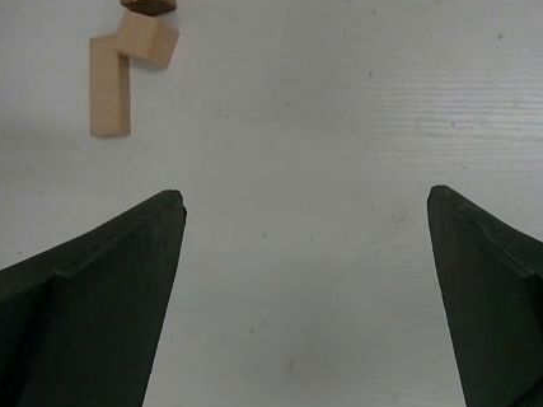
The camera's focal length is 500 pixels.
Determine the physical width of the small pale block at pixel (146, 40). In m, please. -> ~0.039 metres
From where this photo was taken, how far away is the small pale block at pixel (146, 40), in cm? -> ~34.7 centimetres
